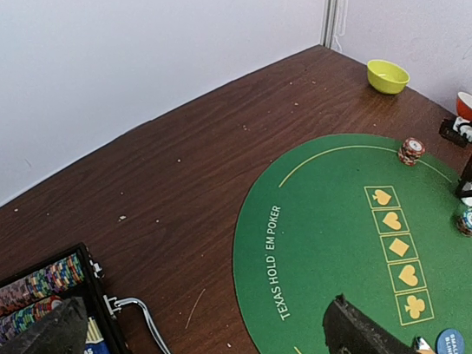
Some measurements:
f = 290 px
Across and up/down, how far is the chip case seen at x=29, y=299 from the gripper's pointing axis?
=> left by 221 millimeters, down by 189 millimeters
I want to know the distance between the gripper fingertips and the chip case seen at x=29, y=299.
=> about 321 millimeters
